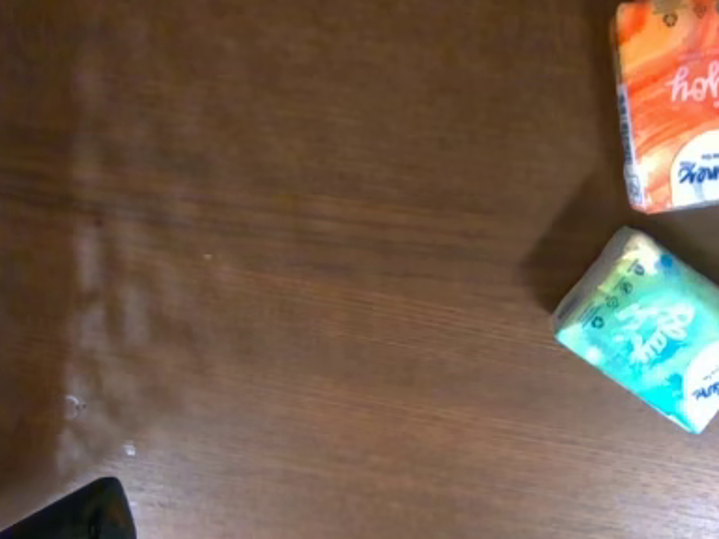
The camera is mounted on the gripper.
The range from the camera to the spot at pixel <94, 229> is 291mm.
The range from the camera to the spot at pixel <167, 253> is 287mm.
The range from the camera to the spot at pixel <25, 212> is 296mm.
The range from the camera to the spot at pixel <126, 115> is 277mm.
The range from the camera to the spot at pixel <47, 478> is 325mm.
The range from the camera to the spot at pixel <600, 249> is 248mm.
